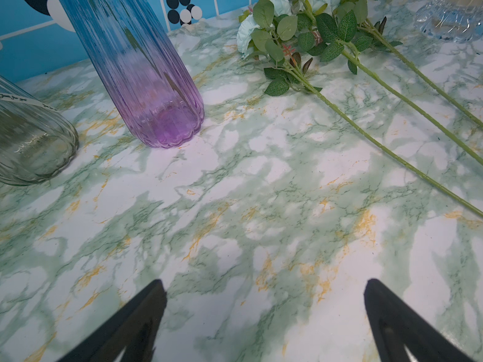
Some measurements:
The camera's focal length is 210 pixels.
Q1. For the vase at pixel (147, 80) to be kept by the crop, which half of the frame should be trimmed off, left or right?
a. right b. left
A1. a.

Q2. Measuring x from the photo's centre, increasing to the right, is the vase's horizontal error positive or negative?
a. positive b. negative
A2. b.

